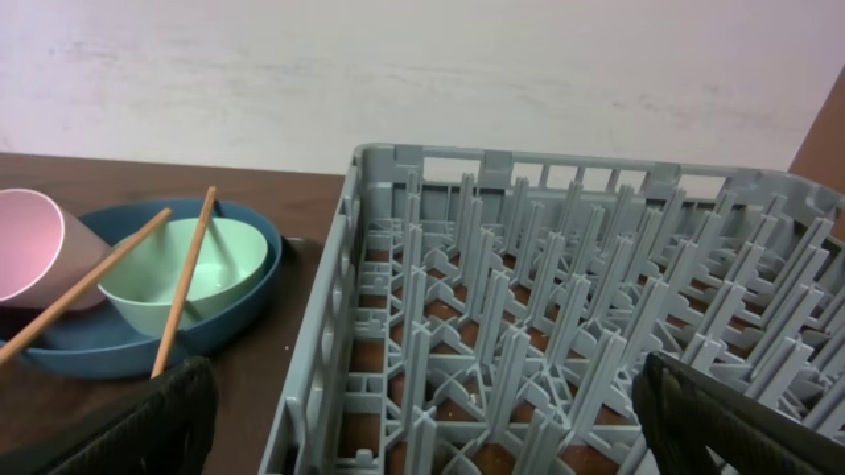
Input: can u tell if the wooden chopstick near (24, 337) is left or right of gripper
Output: left
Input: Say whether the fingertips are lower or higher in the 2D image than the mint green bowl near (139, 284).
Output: lower
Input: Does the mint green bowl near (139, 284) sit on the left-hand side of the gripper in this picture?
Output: yes
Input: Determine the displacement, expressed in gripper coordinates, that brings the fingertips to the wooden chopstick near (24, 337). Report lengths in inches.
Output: left by 8.9 inches, down by 3.3 inches and forward by 4.9 inches
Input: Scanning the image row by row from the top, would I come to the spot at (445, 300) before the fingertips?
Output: yes
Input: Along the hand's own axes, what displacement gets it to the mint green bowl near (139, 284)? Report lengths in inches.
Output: left by 8.9 inches, down by 4.2 inches and forward by 8.7 inches
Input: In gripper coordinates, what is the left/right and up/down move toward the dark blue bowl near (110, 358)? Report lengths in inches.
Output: left by 7.3 inches and down by 3.9 inches
